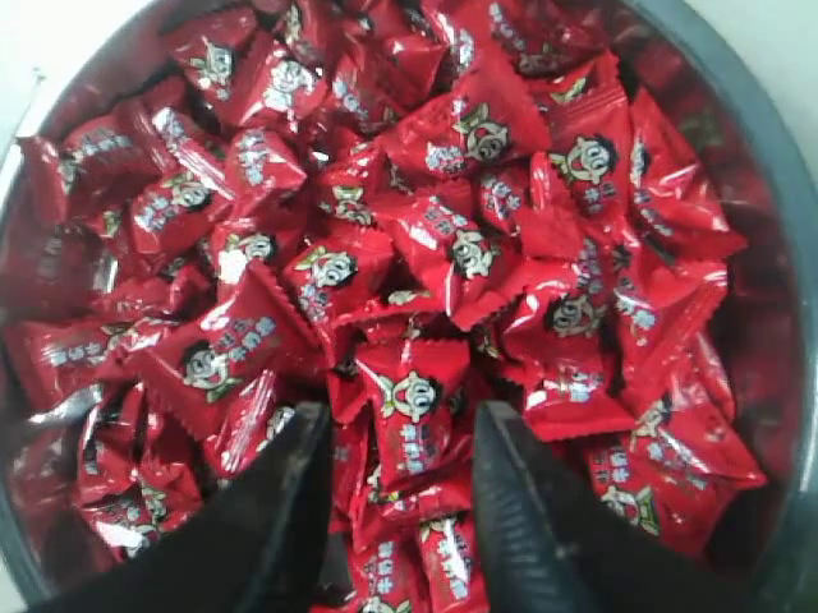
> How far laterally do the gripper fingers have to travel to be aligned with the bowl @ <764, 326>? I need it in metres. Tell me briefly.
Roughly 0.081m right.
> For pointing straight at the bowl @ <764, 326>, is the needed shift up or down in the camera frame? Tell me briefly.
I'd say up.
